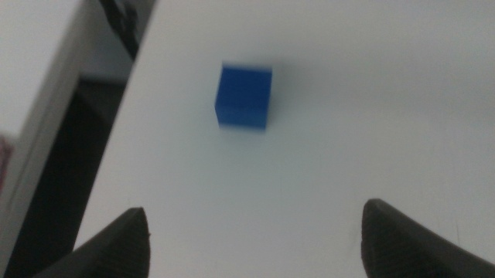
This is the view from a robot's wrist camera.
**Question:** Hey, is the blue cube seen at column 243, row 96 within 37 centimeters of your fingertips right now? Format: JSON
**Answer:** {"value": true}

